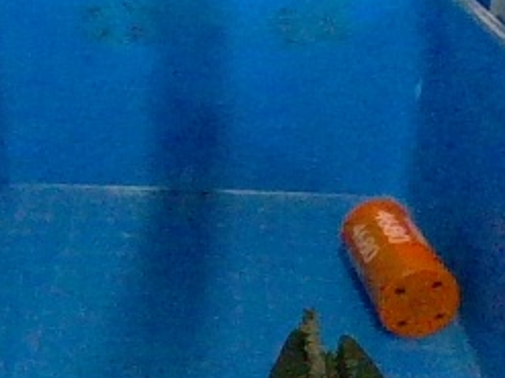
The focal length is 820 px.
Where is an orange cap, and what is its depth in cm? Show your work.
Location: (397, 266)
Opposite edges: (368, 201), (434, 333)
Span in pixels = √((434 - 368)² + (333 - 201)²) = 148 px
Real span ≈ 8.4 cm
Depth = focal length × real span / span in pixels = 820 × 8.4 / 148 = 46.5 cm
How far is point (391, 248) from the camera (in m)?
0.45
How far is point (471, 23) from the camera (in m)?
0.46
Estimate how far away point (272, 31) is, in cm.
54.5
